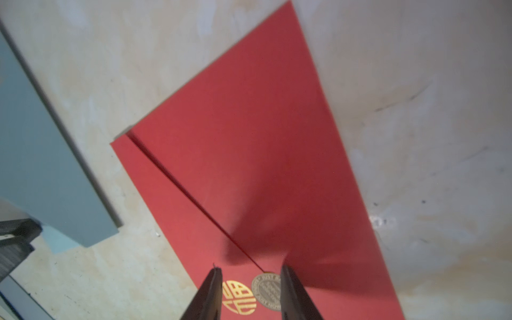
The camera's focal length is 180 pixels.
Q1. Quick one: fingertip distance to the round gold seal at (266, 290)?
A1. 16 mm

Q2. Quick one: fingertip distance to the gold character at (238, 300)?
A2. 30 mm

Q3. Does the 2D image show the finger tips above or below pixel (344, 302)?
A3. above

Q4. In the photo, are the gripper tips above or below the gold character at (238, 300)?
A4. above

